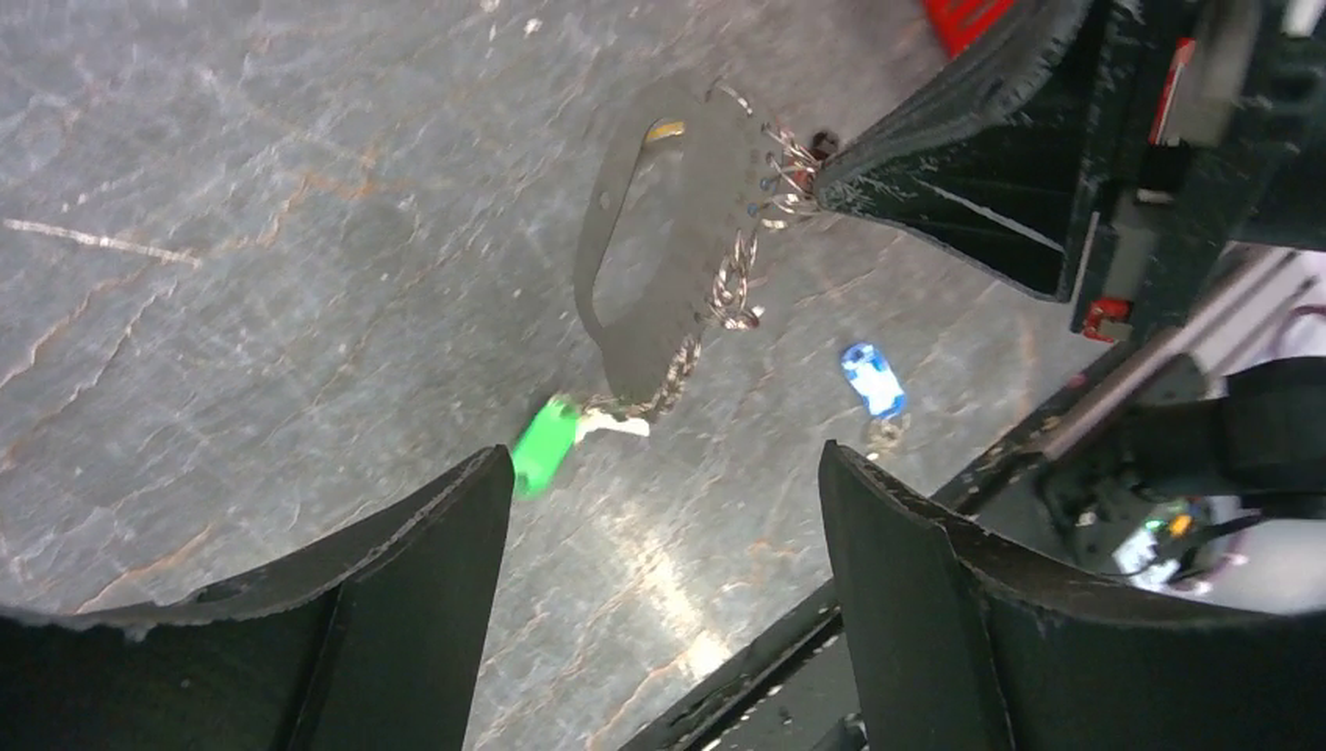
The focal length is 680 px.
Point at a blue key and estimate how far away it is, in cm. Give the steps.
Position in the image: (868, 371)
Endpoints: (852, 348), (897, 416)
Apparent span = √((897 - 852)² + (416 - 348)²) = 82 px
Real span ≈ 5.0 cm
Distance = focal length · real span / apparent span = 680 · 5.0 / 82 = 41.5 cm
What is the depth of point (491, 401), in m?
0.330
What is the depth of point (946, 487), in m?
0.420
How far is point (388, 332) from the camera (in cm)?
31.8
